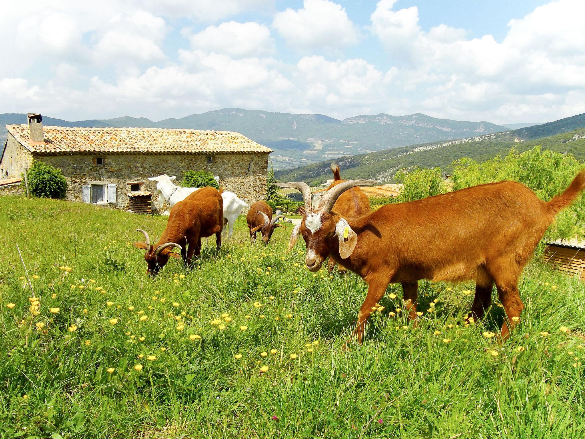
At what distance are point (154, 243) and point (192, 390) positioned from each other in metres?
5.11

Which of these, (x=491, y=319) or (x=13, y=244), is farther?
(x=13, y=244)

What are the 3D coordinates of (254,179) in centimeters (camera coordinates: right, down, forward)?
(-355, -374, 3306)

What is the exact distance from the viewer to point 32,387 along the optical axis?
2311 mm

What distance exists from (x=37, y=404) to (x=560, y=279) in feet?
21.0

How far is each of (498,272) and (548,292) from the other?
1.15 metres

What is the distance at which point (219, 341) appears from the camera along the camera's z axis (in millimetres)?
3113

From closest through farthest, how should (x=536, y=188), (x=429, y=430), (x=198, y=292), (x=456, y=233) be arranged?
(x=429, y=430) → (x=456, y=233) → (x=198, y=292) → (x=536, y=188)

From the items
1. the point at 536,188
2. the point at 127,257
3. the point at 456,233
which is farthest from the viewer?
the point at 536,188

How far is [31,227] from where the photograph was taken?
879 cm

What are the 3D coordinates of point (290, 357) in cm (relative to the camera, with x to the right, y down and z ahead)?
(-1, 111, 285)

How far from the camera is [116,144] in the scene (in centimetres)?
2750

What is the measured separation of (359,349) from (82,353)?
2.12m

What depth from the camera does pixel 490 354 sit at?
2.64 m

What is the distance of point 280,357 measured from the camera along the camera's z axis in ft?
10.2

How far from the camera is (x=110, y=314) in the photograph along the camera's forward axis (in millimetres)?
3223

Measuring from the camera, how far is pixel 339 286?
475 cm

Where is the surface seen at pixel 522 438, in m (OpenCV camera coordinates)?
(1.31, 1.24, 2.02)

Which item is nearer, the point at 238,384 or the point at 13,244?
the point at 238,384

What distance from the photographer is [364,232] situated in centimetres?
380

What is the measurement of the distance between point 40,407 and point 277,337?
6.03 ft

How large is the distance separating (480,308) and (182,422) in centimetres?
332

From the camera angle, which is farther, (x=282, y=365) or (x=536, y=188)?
(x=536, y=188)
